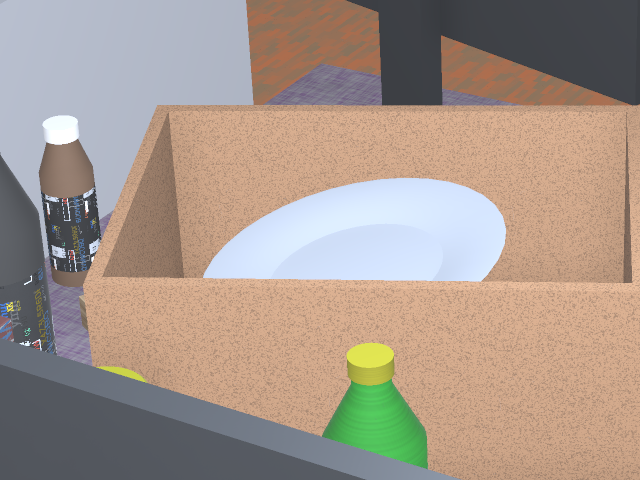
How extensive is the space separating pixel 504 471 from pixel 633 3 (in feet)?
1.399

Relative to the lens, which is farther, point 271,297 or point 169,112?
point 169,112

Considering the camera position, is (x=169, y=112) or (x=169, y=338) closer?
(x=169, y=338)

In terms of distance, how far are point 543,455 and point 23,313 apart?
398 mm

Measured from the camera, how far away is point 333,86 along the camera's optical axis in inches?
86.80

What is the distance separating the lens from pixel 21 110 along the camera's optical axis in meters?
2.000

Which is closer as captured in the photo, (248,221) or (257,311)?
(257,311)

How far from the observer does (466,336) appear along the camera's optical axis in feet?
4.948

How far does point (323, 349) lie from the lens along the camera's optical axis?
1.527 meters

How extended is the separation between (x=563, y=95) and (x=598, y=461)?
2209 millimetres

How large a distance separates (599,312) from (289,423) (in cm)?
24.4

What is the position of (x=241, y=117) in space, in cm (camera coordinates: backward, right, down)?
(-176.7, -6.5, -10.1)

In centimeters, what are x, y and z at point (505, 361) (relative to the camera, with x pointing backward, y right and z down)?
(-151.5, 13.2, 8.6)

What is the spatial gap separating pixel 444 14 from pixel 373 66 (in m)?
1.930

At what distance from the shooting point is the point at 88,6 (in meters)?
2.054

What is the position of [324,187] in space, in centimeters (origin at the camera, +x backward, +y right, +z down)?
(-179.1, 0.4, -4.4)

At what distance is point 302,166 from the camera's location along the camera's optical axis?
5.850ft

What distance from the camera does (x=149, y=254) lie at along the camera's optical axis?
66.90 inches

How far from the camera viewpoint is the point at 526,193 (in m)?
1.772

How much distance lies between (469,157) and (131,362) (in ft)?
1.215

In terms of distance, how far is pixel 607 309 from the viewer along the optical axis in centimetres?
148.5
